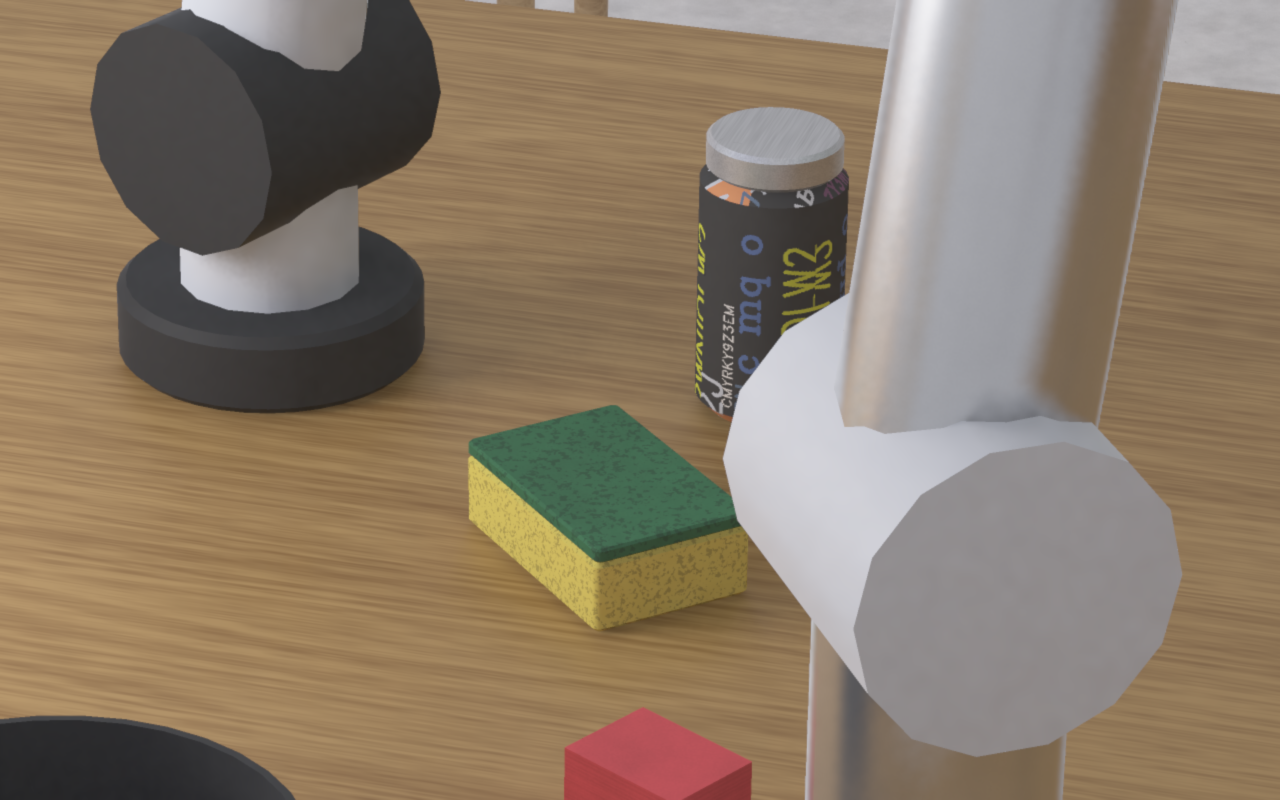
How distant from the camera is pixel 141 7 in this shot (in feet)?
7.690

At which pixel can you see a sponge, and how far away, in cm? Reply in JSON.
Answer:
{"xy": [607, 517], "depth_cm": 179.2}

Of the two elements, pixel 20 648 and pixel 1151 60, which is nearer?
pixel 1151 60

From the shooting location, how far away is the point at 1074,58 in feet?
4.455

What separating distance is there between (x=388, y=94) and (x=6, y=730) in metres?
0.475

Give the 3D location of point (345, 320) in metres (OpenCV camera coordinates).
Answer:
(-0.122, -0.033, 1.946)

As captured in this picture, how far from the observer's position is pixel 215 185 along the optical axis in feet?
6.258

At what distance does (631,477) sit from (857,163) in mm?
403

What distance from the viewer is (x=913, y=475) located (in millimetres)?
1395

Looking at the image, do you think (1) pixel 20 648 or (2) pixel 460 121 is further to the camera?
(2) pixel 460 121

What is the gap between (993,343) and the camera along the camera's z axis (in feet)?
4.577

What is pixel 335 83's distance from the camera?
1911 mm

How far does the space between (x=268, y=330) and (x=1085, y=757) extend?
0.419 meters

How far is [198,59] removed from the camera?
1.888m

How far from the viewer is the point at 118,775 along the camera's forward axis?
1544 millimetres

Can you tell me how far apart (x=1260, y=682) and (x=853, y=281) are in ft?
1.301

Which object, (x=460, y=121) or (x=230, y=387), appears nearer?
(x=230, y=387)

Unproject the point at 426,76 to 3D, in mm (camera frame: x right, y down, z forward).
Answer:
(-89, -134, 1953)
